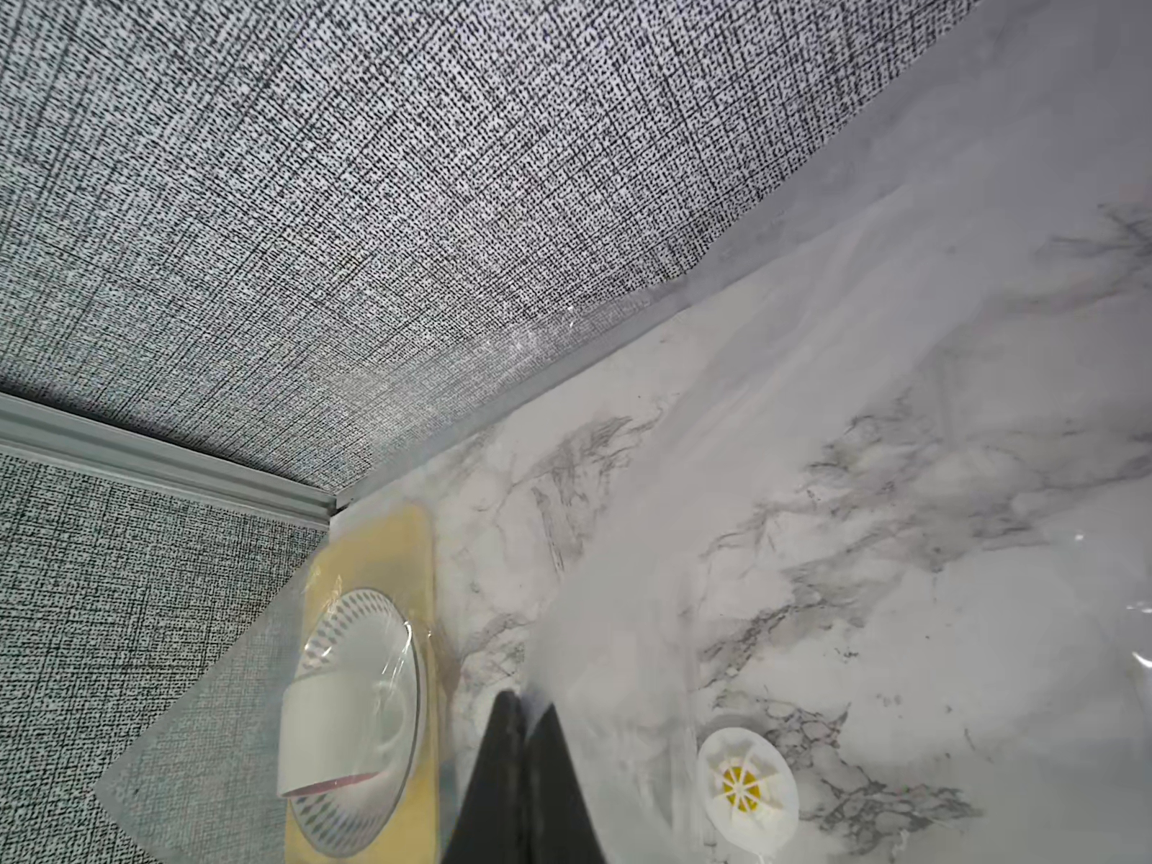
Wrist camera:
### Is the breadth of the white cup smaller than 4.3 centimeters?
No

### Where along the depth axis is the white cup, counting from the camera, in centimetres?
About 40 centimeters

